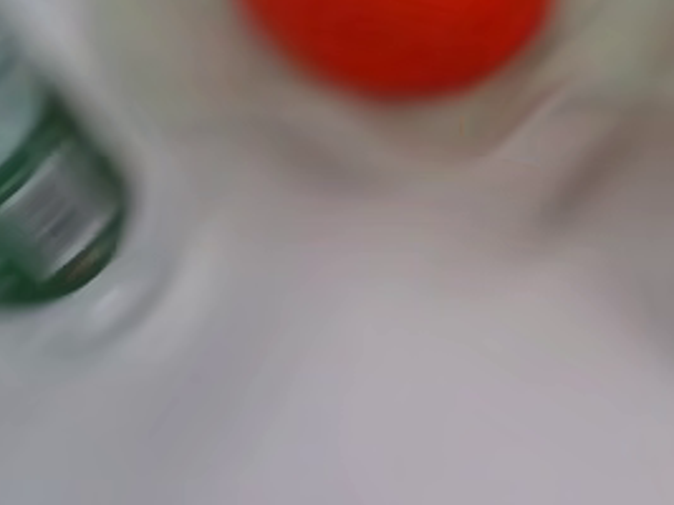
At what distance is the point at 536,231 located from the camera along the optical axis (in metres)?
0.391

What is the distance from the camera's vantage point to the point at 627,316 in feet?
1.223

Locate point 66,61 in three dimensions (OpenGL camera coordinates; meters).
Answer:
(-0.078, 0.055, -0.457)

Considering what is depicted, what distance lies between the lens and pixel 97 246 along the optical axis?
0.377m

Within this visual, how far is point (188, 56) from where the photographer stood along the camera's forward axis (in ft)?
1.280

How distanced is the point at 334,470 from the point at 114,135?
125 mm

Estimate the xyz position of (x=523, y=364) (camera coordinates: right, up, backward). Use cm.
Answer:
(4.6, -2.8, -37.4)

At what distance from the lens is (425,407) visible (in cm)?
37.5

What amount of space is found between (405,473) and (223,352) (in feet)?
0.199

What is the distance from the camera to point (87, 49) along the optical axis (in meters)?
0.457

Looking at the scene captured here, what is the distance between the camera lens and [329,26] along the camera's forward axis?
384 millimetres

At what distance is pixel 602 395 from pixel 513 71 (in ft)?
0.314

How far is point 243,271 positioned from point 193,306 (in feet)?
0.053

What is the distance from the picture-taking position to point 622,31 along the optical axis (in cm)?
41.0

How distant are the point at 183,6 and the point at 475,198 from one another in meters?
0.092

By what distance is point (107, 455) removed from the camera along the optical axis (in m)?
0.392

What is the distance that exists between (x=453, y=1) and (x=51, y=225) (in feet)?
0.359

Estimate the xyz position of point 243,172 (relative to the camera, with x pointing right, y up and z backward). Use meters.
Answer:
(-0.025, 0.022, -0.422)
